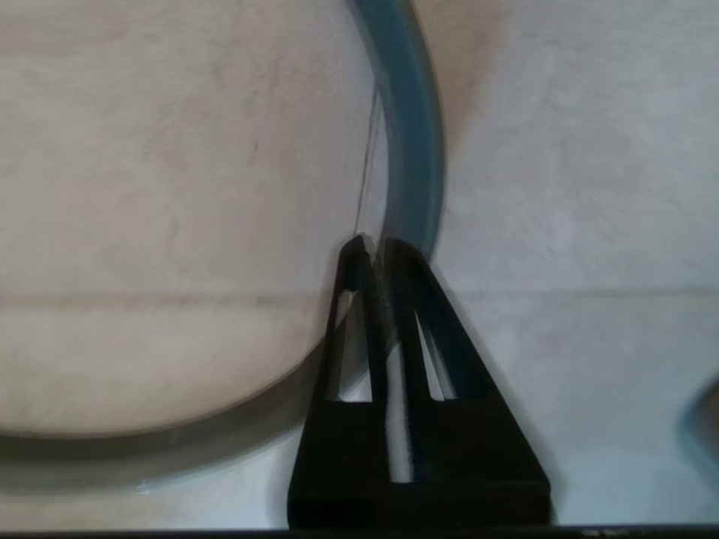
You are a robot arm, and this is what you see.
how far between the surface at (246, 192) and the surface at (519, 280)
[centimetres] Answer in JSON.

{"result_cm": 10.6}

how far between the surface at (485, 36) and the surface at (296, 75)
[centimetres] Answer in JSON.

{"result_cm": 5.2}

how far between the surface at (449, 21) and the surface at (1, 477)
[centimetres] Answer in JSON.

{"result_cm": 22.9}

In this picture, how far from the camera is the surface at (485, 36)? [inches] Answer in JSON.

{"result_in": 5.1}

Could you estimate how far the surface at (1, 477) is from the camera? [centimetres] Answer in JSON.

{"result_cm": 18.4}

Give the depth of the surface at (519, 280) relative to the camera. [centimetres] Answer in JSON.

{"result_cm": 18.2}

